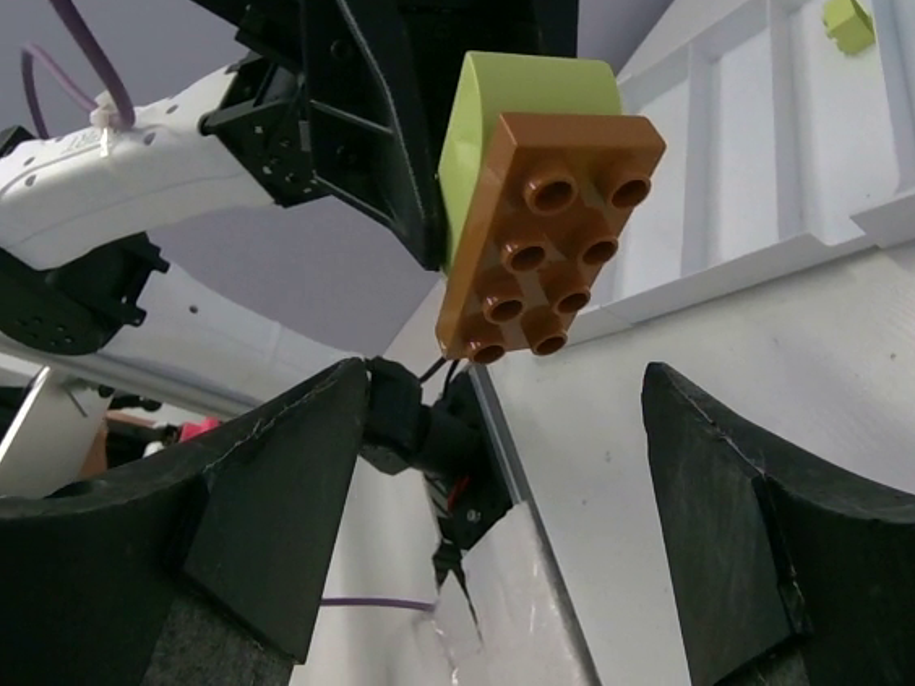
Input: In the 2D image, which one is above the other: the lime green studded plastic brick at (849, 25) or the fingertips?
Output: The lime green studded plastic brick at (849, 25) appears above the fingertips in the 2D image.
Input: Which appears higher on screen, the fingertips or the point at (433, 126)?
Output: In the image, the point at (433, 126) appears higher than the fingertips.
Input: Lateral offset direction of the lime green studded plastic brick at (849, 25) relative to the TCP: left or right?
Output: Should be right.
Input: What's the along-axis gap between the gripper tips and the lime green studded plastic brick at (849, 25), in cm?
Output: 35.4 centimetres in the pointing direction.
